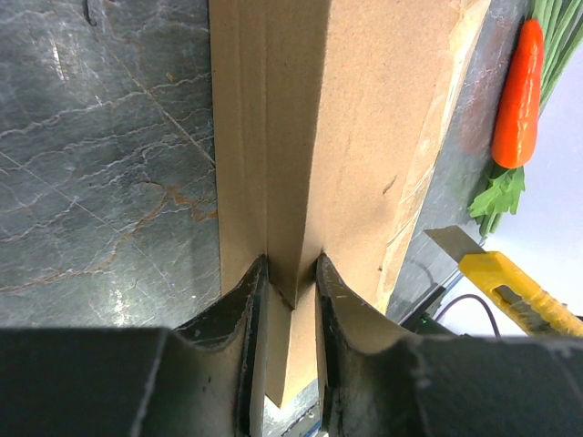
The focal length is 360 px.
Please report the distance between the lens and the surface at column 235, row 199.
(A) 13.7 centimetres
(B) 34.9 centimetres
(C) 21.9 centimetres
A
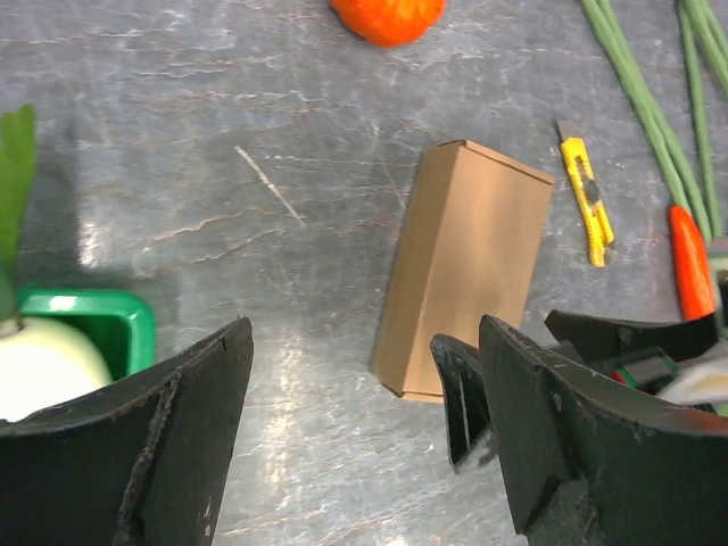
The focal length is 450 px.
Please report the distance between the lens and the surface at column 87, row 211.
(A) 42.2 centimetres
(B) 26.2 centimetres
B
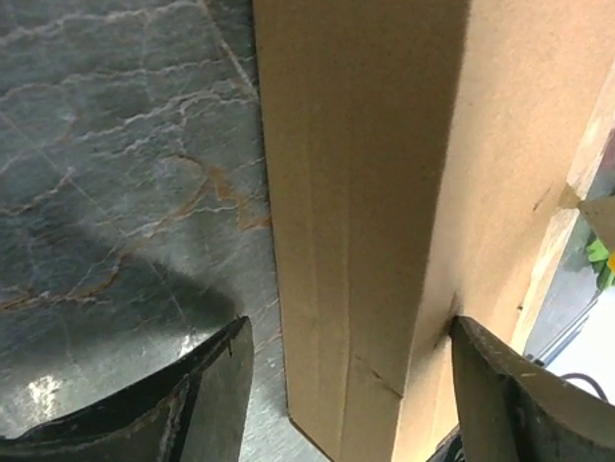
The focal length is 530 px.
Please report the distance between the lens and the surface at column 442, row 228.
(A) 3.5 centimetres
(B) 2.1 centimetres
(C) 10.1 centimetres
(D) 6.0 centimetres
C
